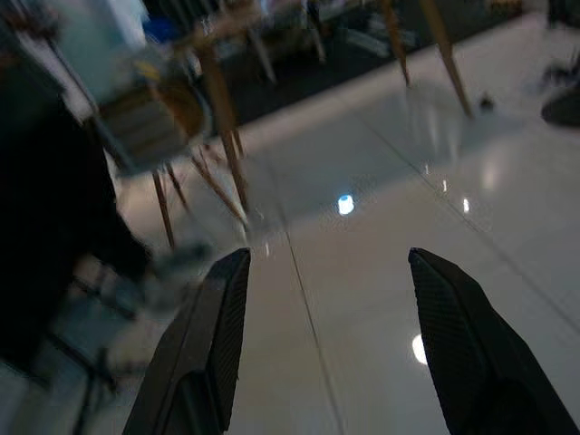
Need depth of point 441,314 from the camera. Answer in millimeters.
about 90 mm
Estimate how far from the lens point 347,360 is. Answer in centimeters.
about 90.2 cm
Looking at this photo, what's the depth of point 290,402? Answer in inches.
about 34.4 in
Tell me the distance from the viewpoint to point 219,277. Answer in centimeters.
about 8.8 cm
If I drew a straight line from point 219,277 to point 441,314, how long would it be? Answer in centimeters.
about 5.5 cm
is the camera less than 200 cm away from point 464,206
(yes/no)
yes
